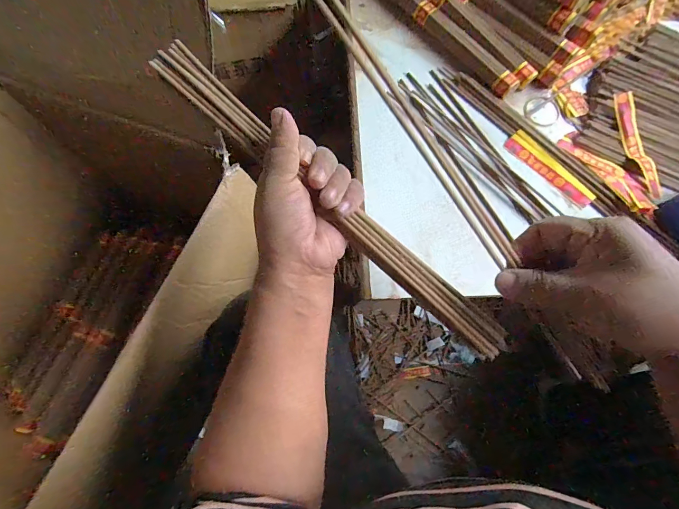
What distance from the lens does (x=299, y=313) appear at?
25.1cm

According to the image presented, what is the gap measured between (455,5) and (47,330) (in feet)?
2.713

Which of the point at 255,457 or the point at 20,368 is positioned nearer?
the point at 255,457

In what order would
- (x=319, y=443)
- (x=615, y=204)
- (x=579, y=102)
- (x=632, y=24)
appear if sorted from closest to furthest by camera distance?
(x=319, y=443), (x=615, y=204), (x=579, y=102), (x=632, y=24)

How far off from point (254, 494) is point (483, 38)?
20.86 inches

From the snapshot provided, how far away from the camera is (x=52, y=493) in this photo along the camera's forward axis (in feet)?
0.972

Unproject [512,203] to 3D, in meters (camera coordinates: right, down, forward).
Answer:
(0.194, -0.057, 0.391)

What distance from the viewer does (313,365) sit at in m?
0.263

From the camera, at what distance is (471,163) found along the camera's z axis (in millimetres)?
404

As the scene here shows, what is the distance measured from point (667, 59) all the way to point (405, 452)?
2.401 feet

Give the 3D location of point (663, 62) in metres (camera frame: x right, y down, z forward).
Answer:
(0.412, -0.245, 0.445)

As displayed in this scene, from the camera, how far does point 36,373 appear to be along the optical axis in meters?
0.589

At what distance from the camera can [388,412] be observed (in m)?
0.708

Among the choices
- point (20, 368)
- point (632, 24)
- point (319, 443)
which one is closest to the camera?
point (319, 443)

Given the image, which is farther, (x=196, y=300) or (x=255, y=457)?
(x=196, y=300)

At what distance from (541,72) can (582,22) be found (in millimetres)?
78

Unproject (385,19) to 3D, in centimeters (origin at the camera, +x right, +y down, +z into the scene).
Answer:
(6.1, -31.3, 46.6)

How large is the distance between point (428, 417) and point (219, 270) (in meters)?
0.542

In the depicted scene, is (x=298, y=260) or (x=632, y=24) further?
(x=632, y=24)

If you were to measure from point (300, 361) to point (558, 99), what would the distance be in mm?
446

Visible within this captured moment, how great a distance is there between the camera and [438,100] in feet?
1.425

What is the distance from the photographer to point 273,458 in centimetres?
23.6

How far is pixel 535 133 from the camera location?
41.7 centimetres
